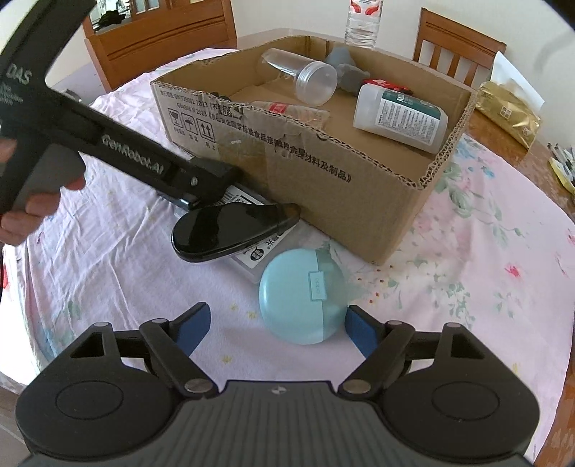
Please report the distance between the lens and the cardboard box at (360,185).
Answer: 13.0 centimeters
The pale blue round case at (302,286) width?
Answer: 4.4 centimeters
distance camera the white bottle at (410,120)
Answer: 18.9 centimeters
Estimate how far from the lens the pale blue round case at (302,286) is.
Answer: 13.0 centimeters
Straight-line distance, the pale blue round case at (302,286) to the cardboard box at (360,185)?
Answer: 5.9 centimeters
